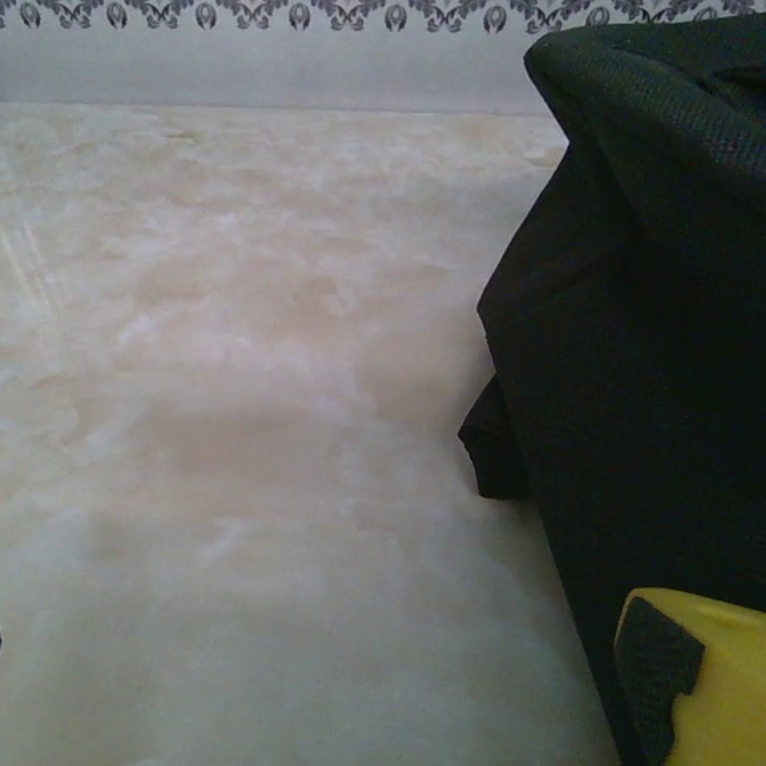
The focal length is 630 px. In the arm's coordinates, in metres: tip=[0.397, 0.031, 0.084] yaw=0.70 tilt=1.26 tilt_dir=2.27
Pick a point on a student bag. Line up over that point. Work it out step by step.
Student bag: pixel (661, 319)
Spot straight below the gripper: (301, 760)
Offset right in the image ≈ 0.074 m
Offset up in the image ≈ 0.060 m
Image right, in the arm's axes = (cos(yaw), sin(yaw)) = (cos(0.70), sin(0.70)) = (0.765, 0.644)
Image up, in the arm's axes = (-sin(yaw), cos(yaw)) = (-0.644, 0.765)
Move = offset right × image right + offset up × image up = 0.074 × (0.765, 0.644) + 0.060 × (-0.644, 0.765) = (0.018, 0.094) m
New position = tip + move = (0.397, 0.031) + (0.018, 0.094) = (0.415, 0.125) m
Length of the move = √(0.018² + 0.094²) = 0.096 m
Lined up to begin with (within 0.02 m)? 0.096 ≥ 0.02, so no
